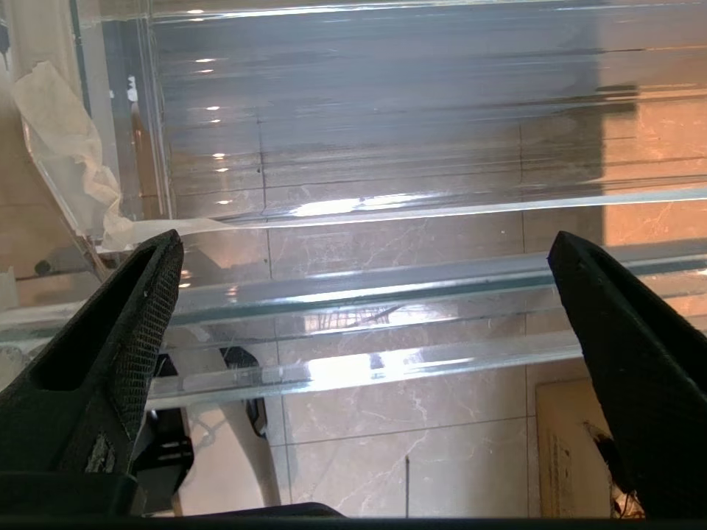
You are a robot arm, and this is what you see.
| direct distance the surface at (x=523, y=389)–the surface at (x=493, y=427) | 110 millimeters |
| direct distance the surface at (x=419, y=480)–the surface at (x=452, y=399) | 209 millimeters |
| direct distance the surface at (x=451, y=419)–the surface at (x=417, y=451) | 109 millimeters |
| the surface at (x=523, y=389) camera depth | 1100 millimeters |
| the surface at (x=419, y=480) observed depth | 1109 millimeters |
| the surface at (x=417, y=451) depth (from camera) | 1098 millimeters |
